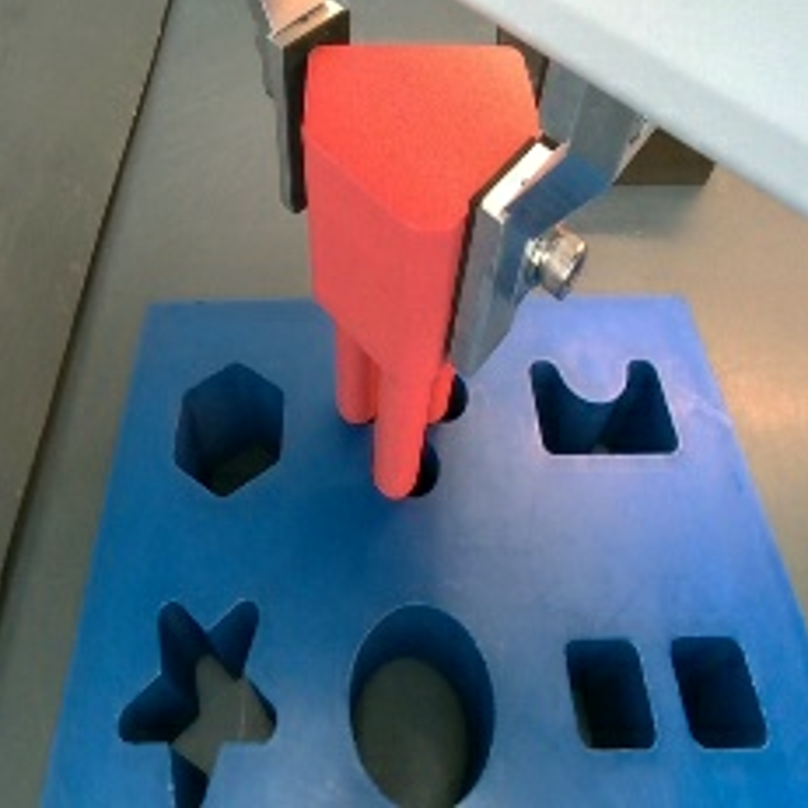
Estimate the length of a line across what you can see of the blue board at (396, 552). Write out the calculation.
Actual size ≈ 22.3 cm
Opposite edges: (99, 552), (774, 552)
Apparent size = 774 - 99 = 675 px
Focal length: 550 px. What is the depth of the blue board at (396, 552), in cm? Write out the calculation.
Depth = focal length * actual size / apparent size = 550 * 22.3 / 675 = 18.2 cm
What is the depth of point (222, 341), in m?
0.219
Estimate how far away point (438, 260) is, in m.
0.115
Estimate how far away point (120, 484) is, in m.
0.191
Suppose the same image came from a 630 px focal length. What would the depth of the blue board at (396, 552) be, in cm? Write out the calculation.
Depth = focal length * actual size / apparent size = 630 * 22.3 / 675 = 20.8 cm
